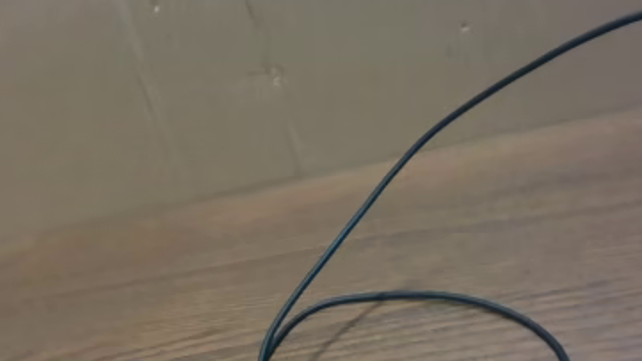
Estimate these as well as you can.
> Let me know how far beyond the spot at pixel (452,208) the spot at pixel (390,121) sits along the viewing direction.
The spot at pixel (390,121) is farther by 11.5 centimeters.
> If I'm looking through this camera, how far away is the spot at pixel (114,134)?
I'd estimate 66.6 centimeters.
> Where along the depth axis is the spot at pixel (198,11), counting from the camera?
59.8 centimeters from the camera.
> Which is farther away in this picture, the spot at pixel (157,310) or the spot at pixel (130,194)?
The spot at pixel (130,194), it's more distant.
